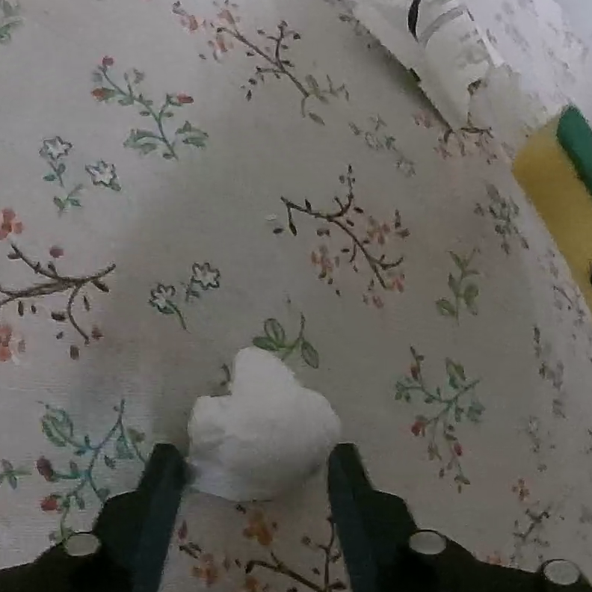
Q: If the robot kept only the left half of the image, would the part of the flowery cover located at (53, 147) still be visible?
A: yes
Q: Cropping in from just one edge, from which edge, top or bottom, would the sponge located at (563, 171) survive longer than the white tissue wad?
A: bottom
Q: If I add a logo on one half, which half makes it overlap the sponge, left or right?
A: right
Q: Turn the picture a full 360 degrees. Is the sponge now to the left or right of the white tissue wad?
A: right
Q: If pixel rows were numbered from the bottom of the photo upward, which of the sponge or the white tissue wad would sit on a higher-numbered row?
A: the sponge
